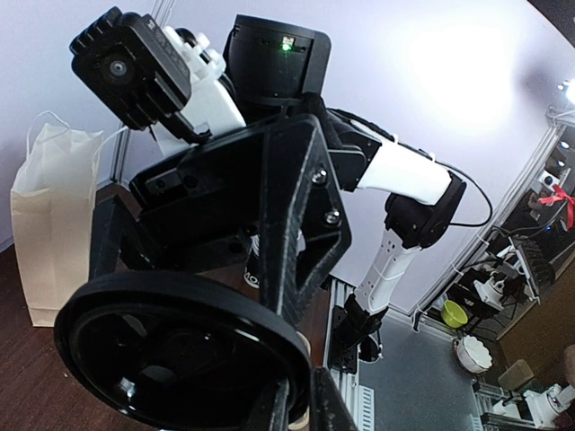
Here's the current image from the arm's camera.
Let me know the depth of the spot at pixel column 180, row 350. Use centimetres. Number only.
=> 9.3
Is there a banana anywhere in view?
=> No, none visible.
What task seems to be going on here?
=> It's not clear from this view, but it looks like robot arms working at a dark tabletop.
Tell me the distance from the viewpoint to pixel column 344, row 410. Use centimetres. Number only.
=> 6.6
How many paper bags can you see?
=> One.
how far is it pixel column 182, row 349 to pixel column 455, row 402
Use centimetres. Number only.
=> 82.0
